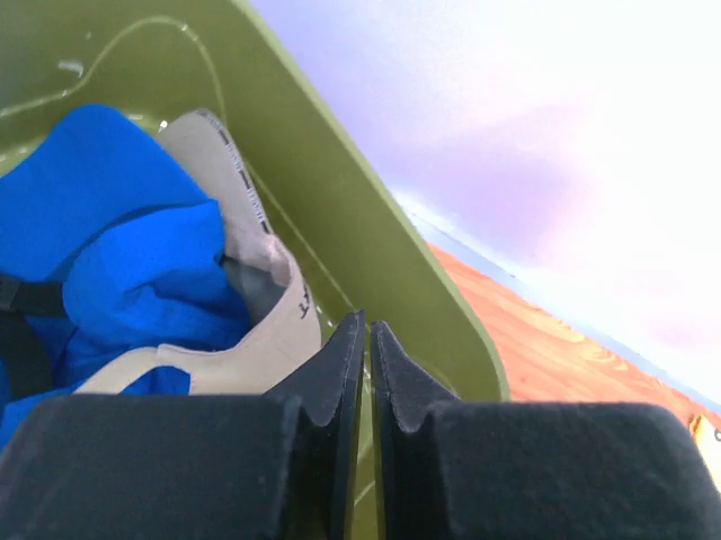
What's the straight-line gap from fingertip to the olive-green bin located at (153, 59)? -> ~28.0 cm
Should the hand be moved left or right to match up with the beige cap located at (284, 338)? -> left
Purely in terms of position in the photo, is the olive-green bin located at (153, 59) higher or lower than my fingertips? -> higher
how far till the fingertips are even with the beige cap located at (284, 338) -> ~5.0 cm
